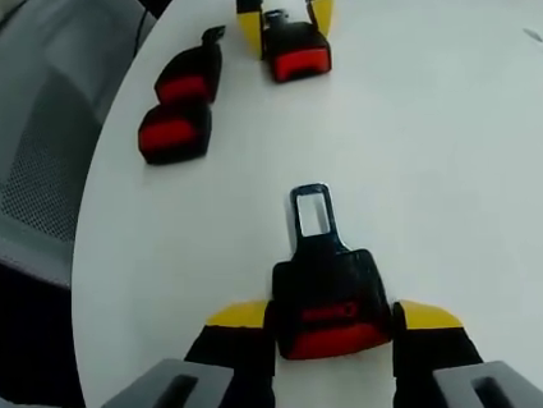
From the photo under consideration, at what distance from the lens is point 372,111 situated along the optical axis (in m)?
0.191

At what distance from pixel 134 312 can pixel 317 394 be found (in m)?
0.116

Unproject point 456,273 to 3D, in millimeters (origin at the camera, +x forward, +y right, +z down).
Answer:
(124, 103, 41)

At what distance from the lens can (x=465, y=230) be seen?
134 mm

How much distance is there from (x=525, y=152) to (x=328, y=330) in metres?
0.215

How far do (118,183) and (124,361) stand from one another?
0.134 metres

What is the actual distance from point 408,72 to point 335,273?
206 millimetres

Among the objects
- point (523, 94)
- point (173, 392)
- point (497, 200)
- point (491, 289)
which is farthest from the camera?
point (523, 94)

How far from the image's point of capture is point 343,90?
20.8cm

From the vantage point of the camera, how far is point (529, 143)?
15.3cm

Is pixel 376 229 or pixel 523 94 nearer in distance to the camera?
pixel 376 229

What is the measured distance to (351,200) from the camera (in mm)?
158

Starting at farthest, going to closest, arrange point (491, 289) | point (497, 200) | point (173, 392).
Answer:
1. point (497, 200)
2. point (491, 289)
3. point (173, 392)

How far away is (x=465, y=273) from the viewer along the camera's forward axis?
123 millimetres

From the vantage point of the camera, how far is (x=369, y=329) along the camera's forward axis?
0.344 ft

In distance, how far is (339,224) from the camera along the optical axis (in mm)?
152

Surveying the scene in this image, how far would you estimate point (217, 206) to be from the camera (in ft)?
0.563

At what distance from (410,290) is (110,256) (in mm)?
194

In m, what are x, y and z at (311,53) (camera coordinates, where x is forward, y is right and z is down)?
(0.193, 0.028, -0.121)

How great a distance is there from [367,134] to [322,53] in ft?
0.262

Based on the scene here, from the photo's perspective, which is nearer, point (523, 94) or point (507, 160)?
point (507, 160)

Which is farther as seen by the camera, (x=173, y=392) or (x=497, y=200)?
(x=497, y=200)

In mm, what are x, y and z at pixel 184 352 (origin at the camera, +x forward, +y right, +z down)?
(131, -52, 82)
